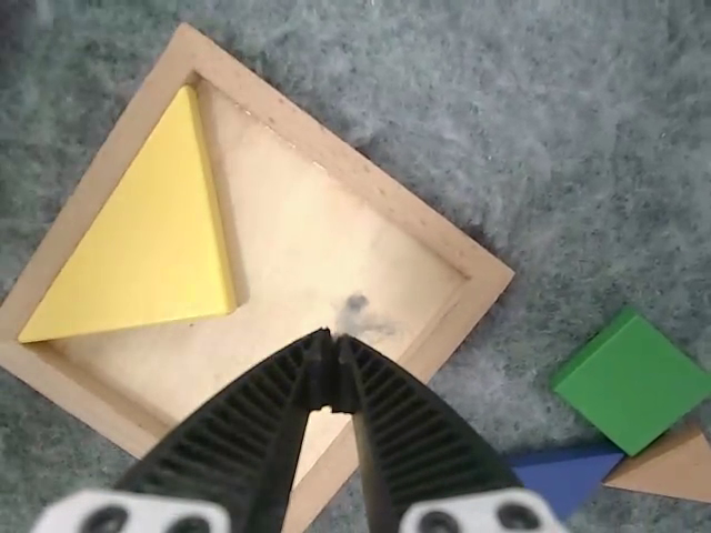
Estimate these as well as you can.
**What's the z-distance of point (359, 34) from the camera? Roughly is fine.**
16 centimeters

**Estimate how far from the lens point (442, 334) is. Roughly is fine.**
17 centimeters

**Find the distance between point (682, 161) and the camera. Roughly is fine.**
16 centimeters

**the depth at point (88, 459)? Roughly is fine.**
18 centimeters

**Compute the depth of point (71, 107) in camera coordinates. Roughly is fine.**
17 centimeters

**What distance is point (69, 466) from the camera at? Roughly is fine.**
18 centimeters

